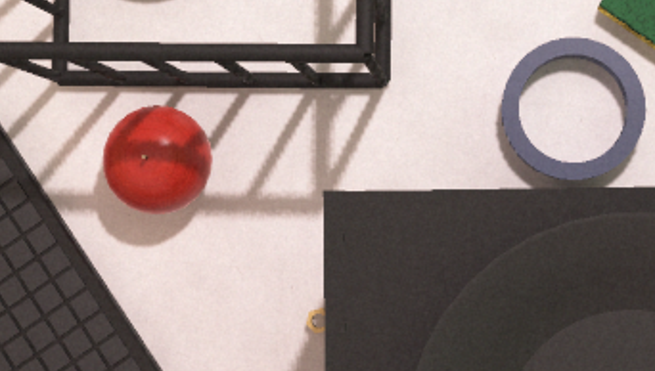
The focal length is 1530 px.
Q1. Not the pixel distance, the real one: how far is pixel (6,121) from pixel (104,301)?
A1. 15.2cm

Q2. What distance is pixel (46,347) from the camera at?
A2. 110.1cm

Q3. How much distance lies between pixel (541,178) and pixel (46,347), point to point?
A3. 37.1cm

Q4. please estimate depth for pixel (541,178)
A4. 108.4cm

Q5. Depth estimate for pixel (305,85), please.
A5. 109.0cm

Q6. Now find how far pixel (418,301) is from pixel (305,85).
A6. 34.7cm

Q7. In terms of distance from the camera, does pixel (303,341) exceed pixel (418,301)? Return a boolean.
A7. True

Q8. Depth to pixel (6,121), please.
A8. 112.3cm

